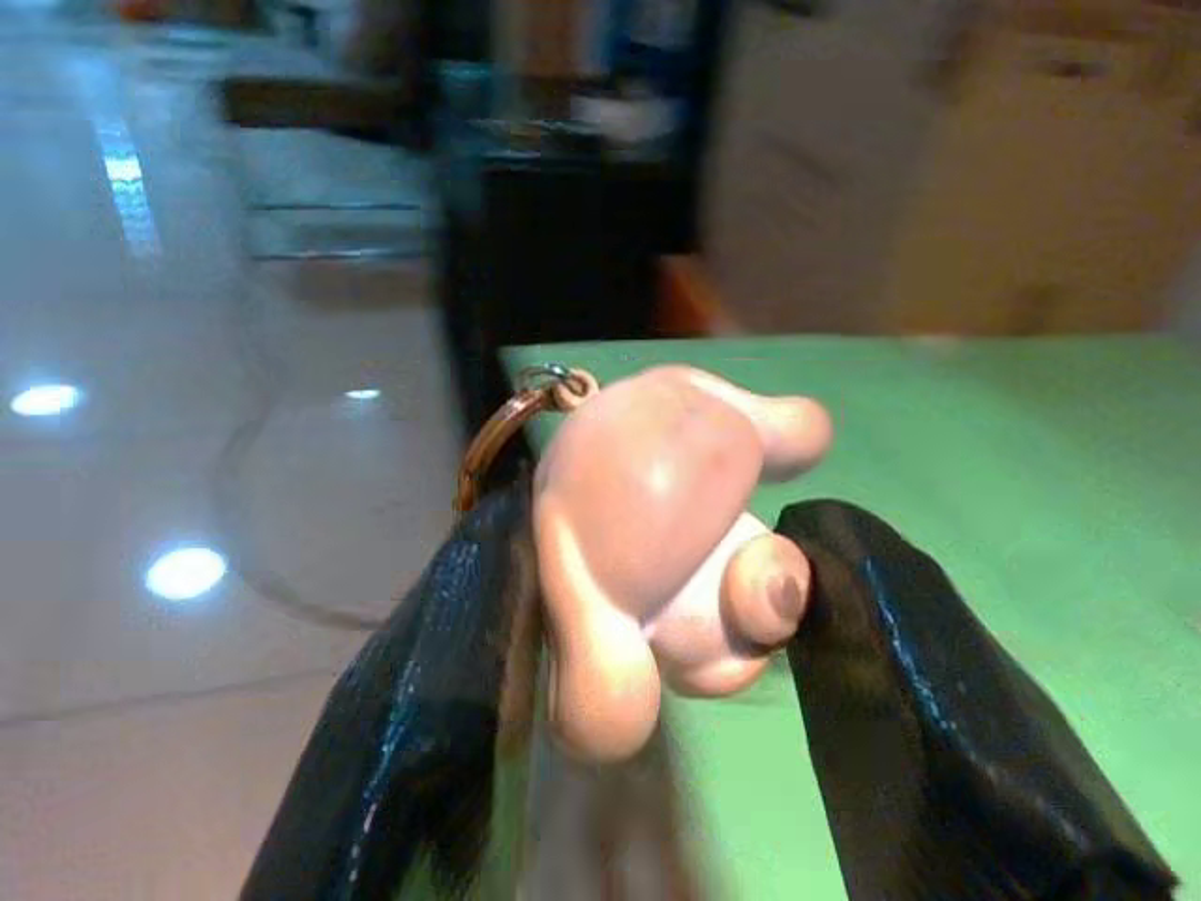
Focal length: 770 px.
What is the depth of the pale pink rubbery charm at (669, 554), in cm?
8.9
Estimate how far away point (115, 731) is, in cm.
83.0
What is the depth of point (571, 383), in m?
0.109
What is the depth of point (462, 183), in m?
0.907
